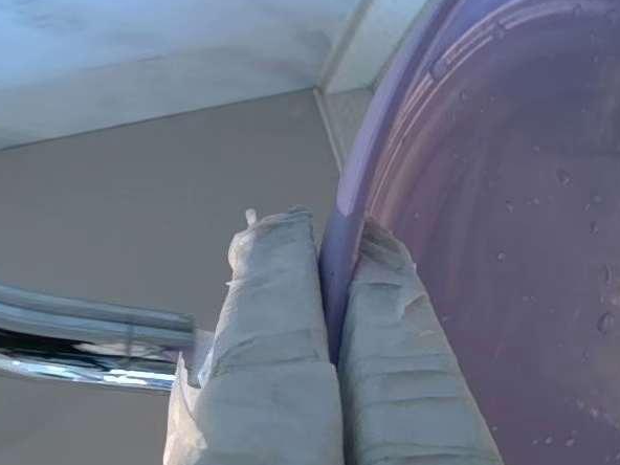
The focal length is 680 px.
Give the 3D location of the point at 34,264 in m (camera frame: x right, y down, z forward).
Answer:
(-0.209, 0.024, 0.493)

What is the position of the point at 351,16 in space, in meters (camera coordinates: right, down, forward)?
(0.028, -0.151, 0.485)

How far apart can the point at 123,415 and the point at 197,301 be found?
0.336 feet

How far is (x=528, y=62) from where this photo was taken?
0.173 metres

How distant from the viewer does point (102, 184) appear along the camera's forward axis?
520mm

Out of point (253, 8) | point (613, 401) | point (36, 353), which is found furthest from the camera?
point (253, 8)

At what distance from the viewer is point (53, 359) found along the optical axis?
167mm

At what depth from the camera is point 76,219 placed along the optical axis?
0.509 meters

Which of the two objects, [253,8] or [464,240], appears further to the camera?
[253,8]

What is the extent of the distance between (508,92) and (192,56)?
1.110ft

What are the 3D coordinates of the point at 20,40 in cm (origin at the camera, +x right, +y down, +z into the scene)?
(-17.2, -11.4, 39.2)

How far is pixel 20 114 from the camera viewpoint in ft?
1.551

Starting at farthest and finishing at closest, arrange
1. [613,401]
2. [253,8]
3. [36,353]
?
1. [253,8]
2. [613,401]
3. [36,353]

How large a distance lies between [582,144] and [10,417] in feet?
1.416

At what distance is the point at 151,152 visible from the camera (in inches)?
21.06

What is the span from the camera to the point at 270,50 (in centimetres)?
50.1

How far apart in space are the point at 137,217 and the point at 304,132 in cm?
15.5

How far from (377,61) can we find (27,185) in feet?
0.940

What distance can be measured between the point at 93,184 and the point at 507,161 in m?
0.405

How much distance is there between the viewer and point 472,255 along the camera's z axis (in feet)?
0.583

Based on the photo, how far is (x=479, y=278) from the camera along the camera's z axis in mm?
179

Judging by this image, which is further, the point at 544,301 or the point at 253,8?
the point at 253,8

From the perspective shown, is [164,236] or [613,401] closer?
[613,401]
